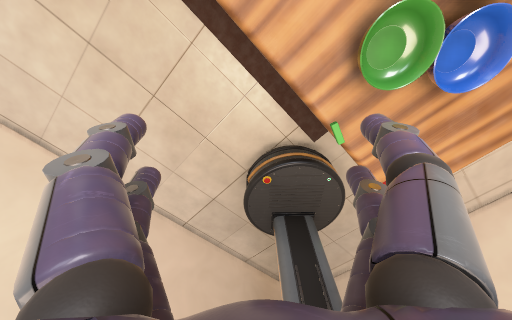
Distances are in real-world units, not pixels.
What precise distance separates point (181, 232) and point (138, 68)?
1159 mm

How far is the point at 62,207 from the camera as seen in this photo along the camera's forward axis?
5.4cm

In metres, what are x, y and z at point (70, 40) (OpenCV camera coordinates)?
(-0.883, -0.569, 0.924)

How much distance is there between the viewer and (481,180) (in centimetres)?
138.4

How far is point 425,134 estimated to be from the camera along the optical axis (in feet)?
1.35

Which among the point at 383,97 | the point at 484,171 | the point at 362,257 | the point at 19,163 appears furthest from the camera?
the point at 484,171

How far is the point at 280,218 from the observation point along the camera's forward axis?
112.6 centimetres

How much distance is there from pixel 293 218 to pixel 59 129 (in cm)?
147.2

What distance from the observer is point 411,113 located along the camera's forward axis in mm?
388

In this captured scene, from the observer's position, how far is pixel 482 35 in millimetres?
314

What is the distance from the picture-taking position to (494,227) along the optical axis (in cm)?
138.6

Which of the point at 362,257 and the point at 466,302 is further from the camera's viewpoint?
the point at 362,257

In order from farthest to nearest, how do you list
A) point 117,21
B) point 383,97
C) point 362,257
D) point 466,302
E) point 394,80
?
point 117,21
point 383,97
point 394,80
point 362,257
point 466,302

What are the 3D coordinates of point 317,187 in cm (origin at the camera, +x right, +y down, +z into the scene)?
(33.7, 15.1, 106.3)

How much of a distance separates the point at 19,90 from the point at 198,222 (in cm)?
129.2

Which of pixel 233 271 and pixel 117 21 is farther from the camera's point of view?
pixel 233 271

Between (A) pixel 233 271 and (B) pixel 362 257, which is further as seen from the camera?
(A) pixel 233 271

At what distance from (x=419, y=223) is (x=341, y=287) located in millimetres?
2311

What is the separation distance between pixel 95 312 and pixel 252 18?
14.59 inches

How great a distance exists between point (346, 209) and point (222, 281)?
111.3cm

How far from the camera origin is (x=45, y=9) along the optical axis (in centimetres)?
86.4

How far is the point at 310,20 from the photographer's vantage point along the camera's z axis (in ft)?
1.01

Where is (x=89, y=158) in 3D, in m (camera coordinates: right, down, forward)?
(-0.067, -0.001, 0.078)
